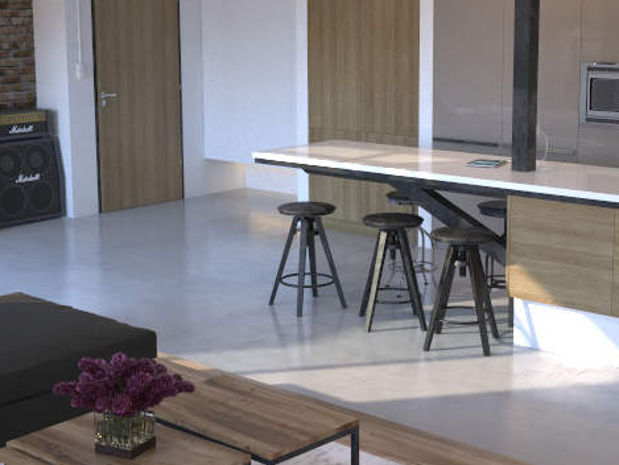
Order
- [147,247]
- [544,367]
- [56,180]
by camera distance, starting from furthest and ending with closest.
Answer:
[56,180], [147,247], [544,367]

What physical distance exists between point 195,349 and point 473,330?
158cm

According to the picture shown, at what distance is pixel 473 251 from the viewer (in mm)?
6255

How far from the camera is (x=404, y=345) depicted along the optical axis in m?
6.42

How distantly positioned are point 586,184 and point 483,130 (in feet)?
7.52

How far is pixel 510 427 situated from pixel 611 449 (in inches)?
18.2

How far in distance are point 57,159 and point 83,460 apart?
688cm

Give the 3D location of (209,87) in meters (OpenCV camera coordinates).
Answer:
(-0.94, -1.36, 10.96)

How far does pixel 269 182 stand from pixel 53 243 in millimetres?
2879

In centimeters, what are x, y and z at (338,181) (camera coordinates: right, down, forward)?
(23, -41, 933)

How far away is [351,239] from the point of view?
30.0 ft

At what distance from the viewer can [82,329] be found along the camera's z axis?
186 inches

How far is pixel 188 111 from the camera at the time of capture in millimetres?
10929

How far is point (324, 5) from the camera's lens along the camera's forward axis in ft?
30.0

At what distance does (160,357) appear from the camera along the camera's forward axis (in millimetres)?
5912

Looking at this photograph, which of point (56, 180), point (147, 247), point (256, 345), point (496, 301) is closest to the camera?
point (256, 345)

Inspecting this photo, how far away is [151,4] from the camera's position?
10.4 m

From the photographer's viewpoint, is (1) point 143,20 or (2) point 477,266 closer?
(2) point 477,266

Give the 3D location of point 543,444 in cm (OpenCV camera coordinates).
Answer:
(99, 90, 502)

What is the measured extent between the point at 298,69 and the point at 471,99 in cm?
169

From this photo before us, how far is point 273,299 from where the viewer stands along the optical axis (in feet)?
23.8

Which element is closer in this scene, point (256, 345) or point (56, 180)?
point (256, 345)

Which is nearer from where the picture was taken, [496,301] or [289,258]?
[496,301]
